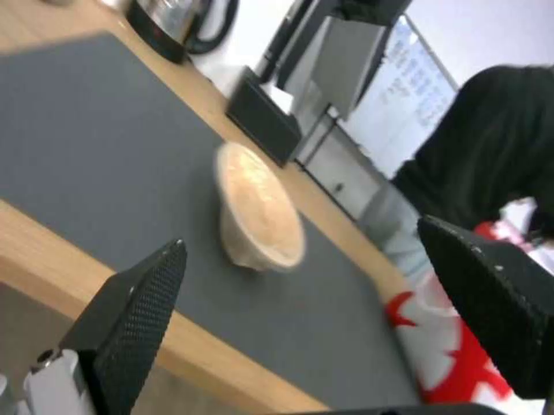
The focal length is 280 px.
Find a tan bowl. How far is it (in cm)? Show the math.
Pixel: (262, 231)
Endpoints: (256, 155), (265, 268)
Span in pixels = sqrt((265 - 256)**2 + (268 - 155)**2) = 113 px
Real span ~ 18.0 cm
Distance = focal length * real span / span in pixels = 280 * 18.0 / 113 = 44.6 cm
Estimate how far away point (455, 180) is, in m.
1.065
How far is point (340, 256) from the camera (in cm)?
71.6
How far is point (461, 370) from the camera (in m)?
0.499
